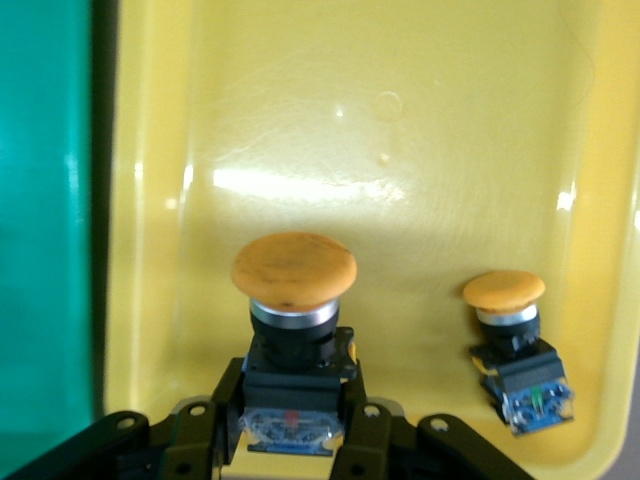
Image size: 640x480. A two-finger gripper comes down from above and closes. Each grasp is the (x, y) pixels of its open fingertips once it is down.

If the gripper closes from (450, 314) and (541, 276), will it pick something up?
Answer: Yes

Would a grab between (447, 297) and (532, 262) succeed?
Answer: Yes

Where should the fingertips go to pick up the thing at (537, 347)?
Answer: [[452, 365], [555, 330]]

